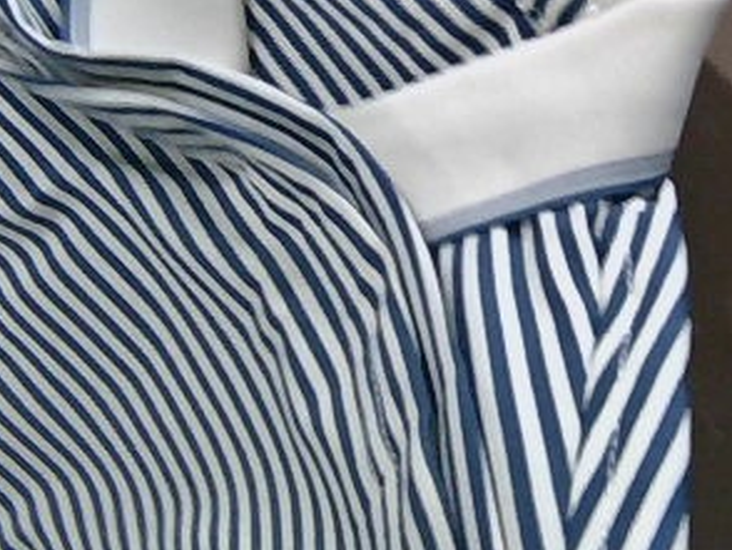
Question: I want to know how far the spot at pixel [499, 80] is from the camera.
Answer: 24.3 centimeters

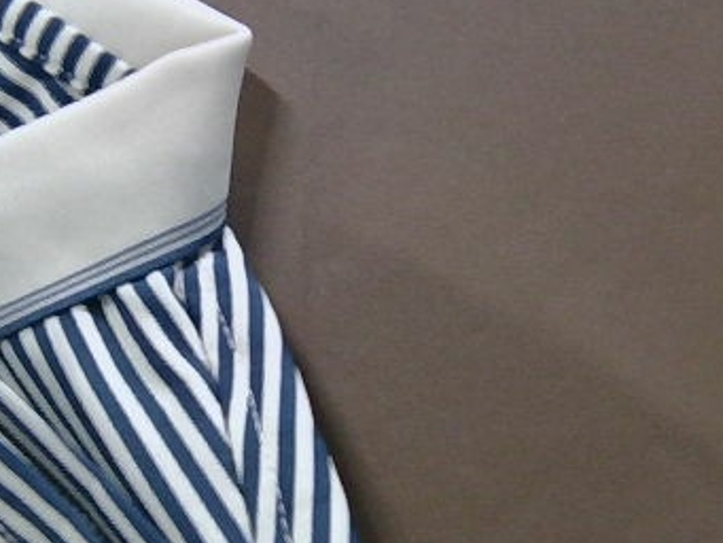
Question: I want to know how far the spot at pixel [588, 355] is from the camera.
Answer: 20.2 centimeters

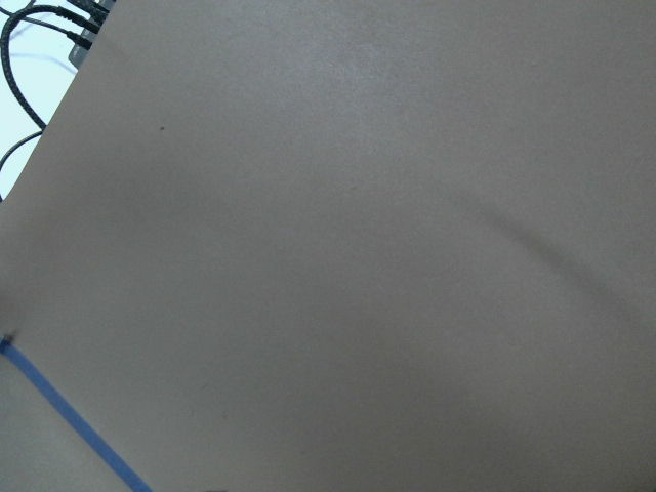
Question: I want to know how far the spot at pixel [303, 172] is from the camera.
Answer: 26.5 centimeters

